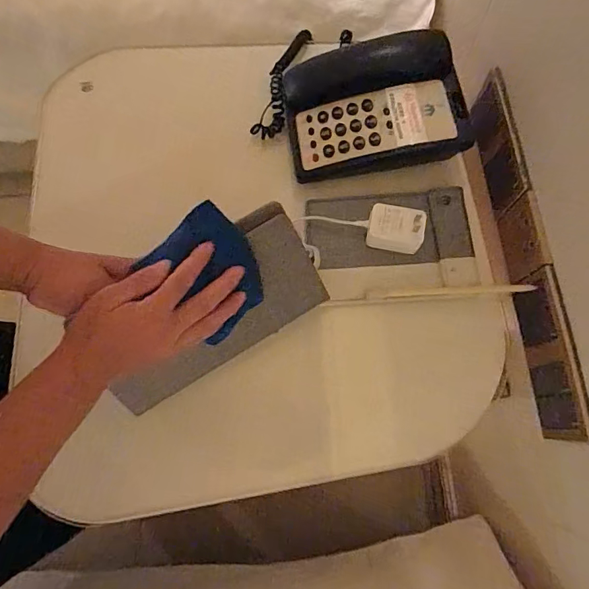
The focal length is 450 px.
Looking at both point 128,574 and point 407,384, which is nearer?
point 407,384

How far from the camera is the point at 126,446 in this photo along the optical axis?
0.478 metres

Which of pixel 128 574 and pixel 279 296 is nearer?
pixel 279 296

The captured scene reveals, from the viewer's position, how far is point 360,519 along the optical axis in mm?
915

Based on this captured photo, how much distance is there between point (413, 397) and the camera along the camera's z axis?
0.483 m

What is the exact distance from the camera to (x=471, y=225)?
50.8 cm

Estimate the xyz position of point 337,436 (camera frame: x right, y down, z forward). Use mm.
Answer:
(45, 148, 483)

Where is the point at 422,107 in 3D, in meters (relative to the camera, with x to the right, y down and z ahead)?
(0.147, -0.214, 0.501)

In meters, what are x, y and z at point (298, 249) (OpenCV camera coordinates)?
(0.005, -0.044, 0.442)

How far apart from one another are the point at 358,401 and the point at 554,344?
20.8 cm

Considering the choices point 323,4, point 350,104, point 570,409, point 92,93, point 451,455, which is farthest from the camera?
point 451,455

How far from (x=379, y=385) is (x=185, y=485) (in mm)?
224

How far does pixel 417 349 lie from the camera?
19.36 inches

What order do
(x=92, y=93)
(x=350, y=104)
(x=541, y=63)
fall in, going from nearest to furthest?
(x=350, y=104), (x=92, y=93), (x=541, y=63)

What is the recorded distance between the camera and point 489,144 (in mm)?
545

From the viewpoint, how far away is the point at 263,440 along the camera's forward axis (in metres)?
0.486

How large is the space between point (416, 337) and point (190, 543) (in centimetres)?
70.6

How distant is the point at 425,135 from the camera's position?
19.10 inches

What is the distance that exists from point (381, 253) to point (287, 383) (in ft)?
0.588

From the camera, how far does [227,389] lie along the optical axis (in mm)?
504

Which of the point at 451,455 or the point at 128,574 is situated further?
the point at 451,455

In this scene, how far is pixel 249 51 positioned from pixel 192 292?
0.387 metres

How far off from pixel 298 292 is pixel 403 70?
0.964 feet
